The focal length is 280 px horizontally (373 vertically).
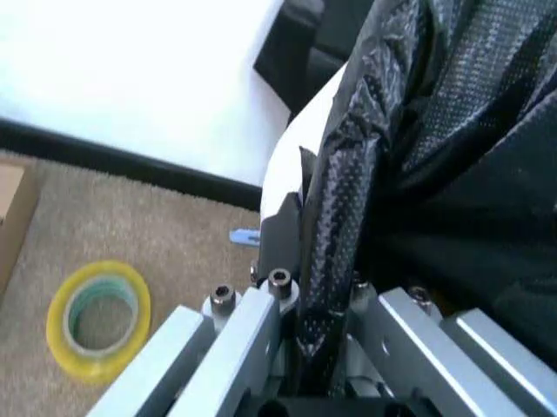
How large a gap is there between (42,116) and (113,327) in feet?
0.913

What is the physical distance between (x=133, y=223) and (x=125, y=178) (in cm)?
7.5

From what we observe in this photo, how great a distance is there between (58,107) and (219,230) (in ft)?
0.978

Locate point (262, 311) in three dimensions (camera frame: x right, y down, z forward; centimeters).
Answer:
(-0.4, 2.2, 8.1)

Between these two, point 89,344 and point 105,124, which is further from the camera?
point 105,124

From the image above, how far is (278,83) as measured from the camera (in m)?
0.385

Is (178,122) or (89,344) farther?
(178,122)

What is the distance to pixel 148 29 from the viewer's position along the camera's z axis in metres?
0.374

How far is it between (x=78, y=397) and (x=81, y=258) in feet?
0.502

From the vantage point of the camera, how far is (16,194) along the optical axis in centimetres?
39.4

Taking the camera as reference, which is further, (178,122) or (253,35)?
(178,122)

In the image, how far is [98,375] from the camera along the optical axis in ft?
1.169

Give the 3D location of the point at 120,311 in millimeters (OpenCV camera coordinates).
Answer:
(-234, 113, 416)

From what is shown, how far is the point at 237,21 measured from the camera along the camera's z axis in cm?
36.8

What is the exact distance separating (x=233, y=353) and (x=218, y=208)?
20.28 inches

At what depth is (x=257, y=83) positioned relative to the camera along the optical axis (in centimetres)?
42.5

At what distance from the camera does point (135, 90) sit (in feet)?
1.398

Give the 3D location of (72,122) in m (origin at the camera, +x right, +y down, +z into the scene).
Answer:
(-0.332, -0.108, 0.451)

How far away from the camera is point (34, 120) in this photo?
1.454ft

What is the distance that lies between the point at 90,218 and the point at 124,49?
0.218 metres

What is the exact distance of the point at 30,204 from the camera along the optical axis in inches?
16.70
